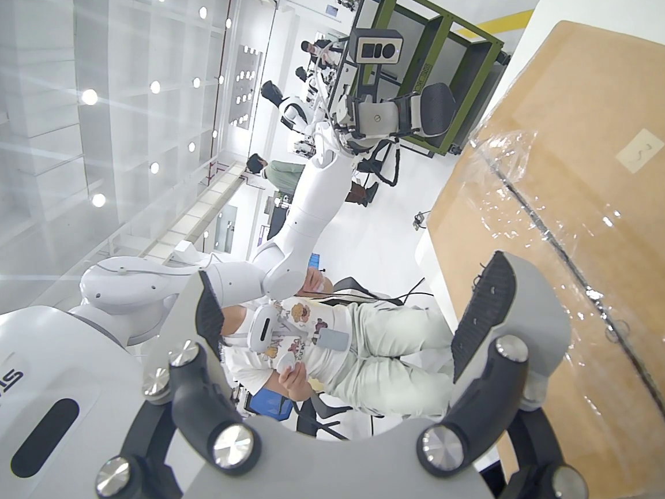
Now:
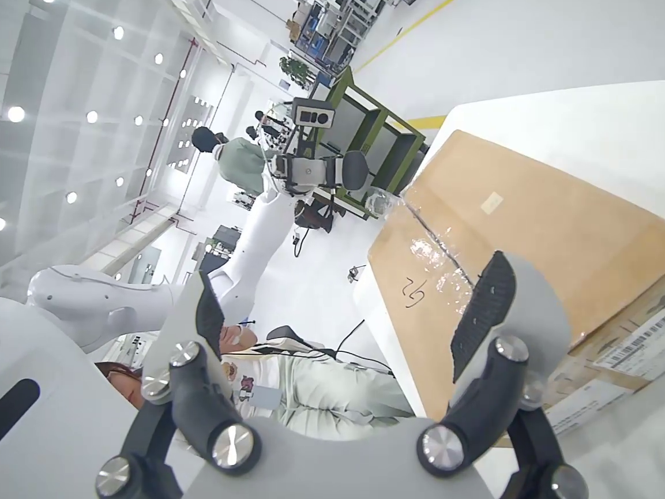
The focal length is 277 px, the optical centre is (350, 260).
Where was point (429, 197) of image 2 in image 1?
[516, 137]
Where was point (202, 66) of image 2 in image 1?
[246, 10]
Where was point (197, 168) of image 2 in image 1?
[256, 122]
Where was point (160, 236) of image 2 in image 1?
[234, 194]
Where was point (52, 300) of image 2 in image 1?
[100, 298]
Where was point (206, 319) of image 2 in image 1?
on the gripper
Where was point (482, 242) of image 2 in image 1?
[619, 225]
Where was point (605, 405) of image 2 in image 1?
out of view
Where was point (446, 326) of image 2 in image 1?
hidden
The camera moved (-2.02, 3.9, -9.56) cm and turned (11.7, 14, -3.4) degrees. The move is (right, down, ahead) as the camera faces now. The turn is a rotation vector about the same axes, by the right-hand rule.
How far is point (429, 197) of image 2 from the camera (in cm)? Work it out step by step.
Same point in image 1: (516, 137)
Lens distortion: too large to triangulate
Depth by eye ≈ 37.9 cm
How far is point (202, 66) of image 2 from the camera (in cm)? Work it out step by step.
Same point in image 1: (246, 10)
Lens distortion: too large to triangulate
Depth by eye ≈ 576.5 cm
